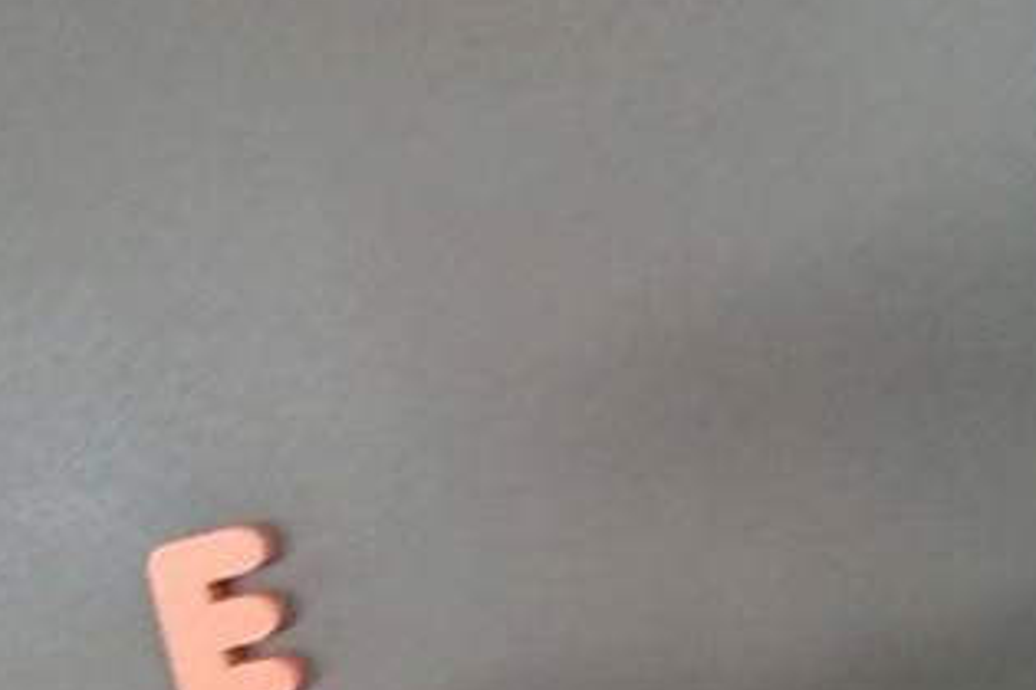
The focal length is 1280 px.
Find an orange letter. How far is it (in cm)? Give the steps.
Pixel: (208, 622)
Opposite edges: (161, 637), (287, 609)
Size in pixels = √((287 - 161)² + (637 - 609)²) = 129 px
Real size ≈ 2.3 cm
Distance from the camera = focal length · real size / size in pixels = 1280 · 2.3 / 129 = 22.8 cm
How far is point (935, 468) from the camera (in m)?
0.214
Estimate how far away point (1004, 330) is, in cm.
21.1
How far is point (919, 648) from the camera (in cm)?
21.7
